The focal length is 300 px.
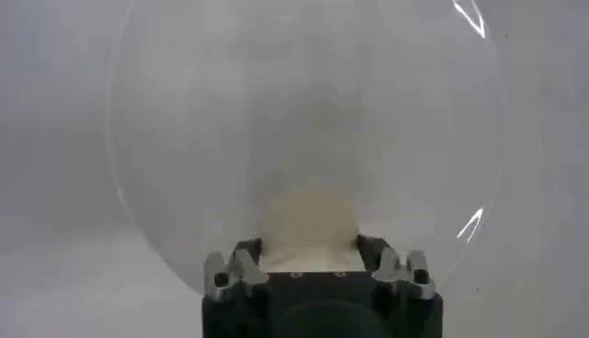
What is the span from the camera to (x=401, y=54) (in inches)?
9.84

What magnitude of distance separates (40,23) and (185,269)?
19.1 cm

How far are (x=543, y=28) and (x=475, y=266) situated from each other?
242mm

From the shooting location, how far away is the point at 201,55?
0.693 ft

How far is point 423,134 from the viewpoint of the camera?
26.2 centimetres

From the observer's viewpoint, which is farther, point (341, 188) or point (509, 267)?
point (509, 267)

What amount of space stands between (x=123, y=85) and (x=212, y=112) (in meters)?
0.058

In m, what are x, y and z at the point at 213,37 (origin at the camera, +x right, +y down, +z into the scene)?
(-0.059, -0.097, 0.213)

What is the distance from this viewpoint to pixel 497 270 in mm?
297

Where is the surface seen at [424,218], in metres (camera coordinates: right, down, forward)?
(0.116, 0.041, 0.270)

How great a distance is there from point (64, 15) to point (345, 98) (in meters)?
0.205

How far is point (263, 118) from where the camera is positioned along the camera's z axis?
22.9 centimetres

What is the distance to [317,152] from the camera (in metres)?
0.242

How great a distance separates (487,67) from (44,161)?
0.352 m

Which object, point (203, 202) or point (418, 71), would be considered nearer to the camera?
point (203, 202)

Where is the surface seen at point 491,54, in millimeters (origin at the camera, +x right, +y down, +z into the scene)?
(170, -103, 258)

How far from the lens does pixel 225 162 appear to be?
22.3cm

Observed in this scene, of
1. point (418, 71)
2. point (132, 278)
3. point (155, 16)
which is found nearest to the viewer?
point (155, 16)

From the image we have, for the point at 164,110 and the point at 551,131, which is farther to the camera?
the point at 551,131

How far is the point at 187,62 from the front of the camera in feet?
0.684

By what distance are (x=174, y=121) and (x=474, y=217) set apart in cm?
27.7

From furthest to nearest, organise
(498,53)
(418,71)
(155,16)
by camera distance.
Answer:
(498,53) > (418,71) > (155,16)

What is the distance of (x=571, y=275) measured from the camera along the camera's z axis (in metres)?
0.320
